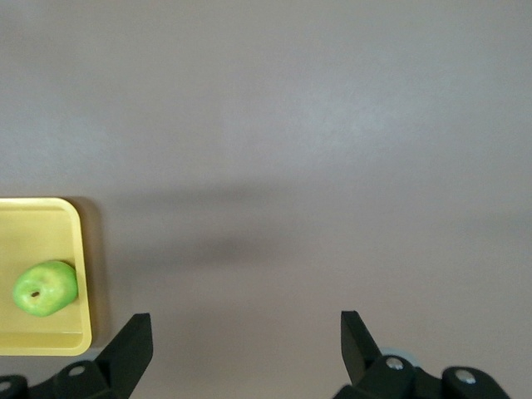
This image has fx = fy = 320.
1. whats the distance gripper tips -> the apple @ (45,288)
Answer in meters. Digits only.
0.443
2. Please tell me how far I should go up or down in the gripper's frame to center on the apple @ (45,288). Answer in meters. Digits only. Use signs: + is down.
0.104
